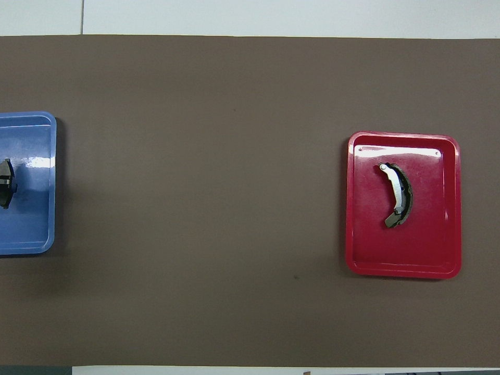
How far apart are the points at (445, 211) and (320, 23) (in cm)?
55.5
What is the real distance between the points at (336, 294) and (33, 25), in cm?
100.6
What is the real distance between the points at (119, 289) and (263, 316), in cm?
34.0
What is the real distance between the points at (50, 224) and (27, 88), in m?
0.348
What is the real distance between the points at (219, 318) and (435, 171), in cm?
61.7
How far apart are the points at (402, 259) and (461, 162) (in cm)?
26.9
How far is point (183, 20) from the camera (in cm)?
91.0
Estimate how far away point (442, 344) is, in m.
0.816
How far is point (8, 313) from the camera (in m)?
0.817
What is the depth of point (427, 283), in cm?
83.1
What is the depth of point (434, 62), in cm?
88.8
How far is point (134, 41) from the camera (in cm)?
89.3
